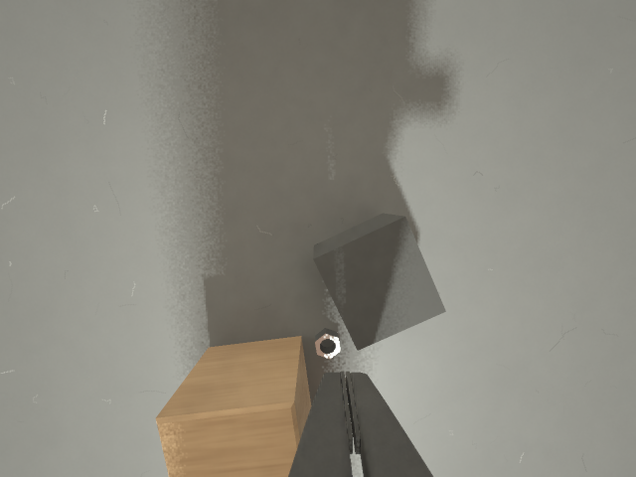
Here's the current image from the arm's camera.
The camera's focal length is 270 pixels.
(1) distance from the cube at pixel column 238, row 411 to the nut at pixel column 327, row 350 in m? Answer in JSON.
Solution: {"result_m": 0.060}
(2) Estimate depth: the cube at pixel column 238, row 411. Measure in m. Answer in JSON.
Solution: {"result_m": 0.097}
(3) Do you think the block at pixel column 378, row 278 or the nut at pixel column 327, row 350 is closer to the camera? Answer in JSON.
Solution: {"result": "block"}
